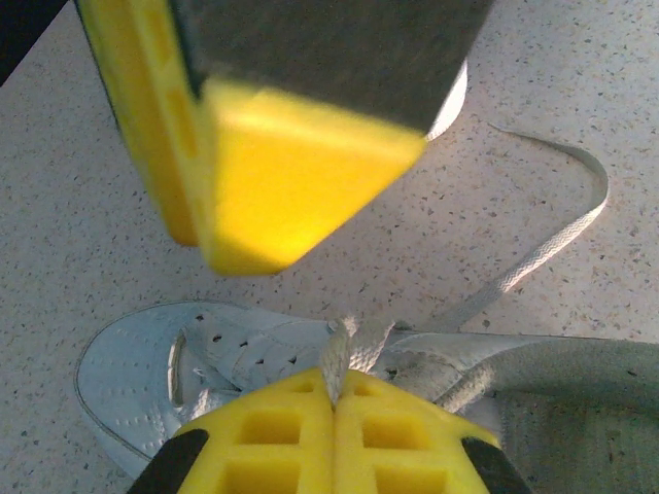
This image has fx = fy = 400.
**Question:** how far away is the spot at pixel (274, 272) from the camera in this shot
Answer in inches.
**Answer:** 3.0 in

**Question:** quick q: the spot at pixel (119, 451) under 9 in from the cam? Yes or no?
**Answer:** yes

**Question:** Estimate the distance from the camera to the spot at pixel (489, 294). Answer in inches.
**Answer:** 8.1 in

